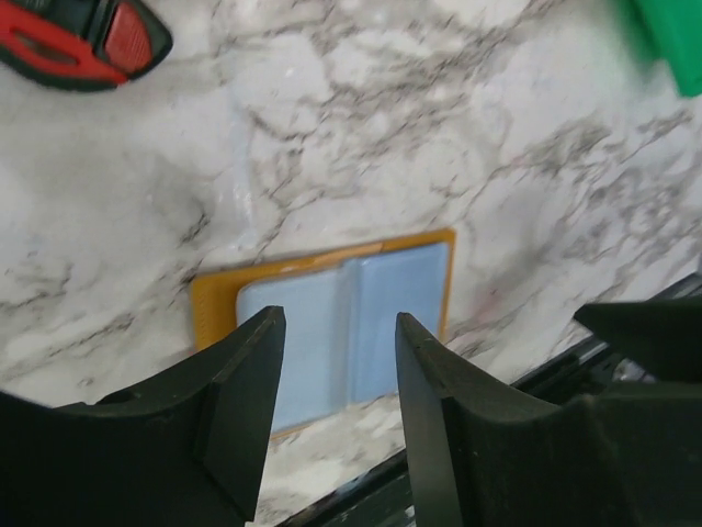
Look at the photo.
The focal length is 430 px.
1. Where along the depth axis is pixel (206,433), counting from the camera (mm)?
Looks like 76 millimetres.
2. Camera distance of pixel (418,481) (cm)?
Maybe 9.8 centimetres.
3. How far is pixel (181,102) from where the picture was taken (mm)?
157 millimetres or so.
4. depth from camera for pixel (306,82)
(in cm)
The camera is 18.1 centimetres from pixel (306,82).
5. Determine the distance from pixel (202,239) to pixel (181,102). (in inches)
About 2.1 inches.
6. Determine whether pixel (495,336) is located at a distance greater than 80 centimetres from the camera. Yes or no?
no
